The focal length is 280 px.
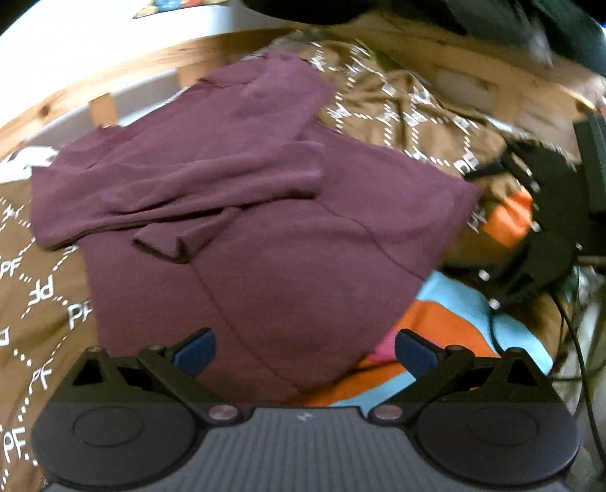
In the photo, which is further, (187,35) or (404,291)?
(187,35)

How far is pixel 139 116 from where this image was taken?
0.48 meters

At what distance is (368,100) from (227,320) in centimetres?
36.4

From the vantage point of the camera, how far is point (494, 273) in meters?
0.18

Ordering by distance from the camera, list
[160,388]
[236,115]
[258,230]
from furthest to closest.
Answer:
[236,115] > [258,230] > [160,388]

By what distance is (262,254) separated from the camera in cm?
22.0

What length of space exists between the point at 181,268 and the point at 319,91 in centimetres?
32.0

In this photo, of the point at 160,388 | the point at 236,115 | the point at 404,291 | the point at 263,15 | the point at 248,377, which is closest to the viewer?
the point at 160,388

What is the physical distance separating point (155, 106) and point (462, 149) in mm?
598

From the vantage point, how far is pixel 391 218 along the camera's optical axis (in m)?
0.24

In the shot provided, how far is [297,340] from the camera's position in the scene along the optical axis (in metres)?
0.18

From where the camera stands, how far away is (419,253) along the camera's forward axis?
223 mm

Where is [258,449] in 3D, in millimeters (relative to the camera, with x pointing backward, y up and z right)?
(-44, -38, -9)

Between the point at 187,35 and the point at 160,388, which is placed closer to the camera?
the point at 160,388

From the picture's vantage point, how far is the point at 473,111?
1.309 ft

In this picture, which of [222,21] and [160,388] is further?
[222,21]

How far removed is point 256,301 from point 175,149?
0.25 meters

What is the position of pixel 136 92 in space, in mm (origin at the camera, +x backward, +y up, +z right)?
(-442, 339, -361)

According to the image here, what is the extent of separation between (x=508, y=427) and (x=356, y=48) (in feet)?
1.71

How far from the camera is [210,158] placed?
31.1 cm

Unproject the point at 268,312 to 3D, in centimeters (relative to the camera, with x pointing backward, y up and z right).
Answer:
(-18.9, -4.1, -2.6)

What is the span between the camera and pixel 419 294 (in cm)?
20.1

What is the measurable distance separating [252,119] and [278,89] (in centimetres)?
6.8
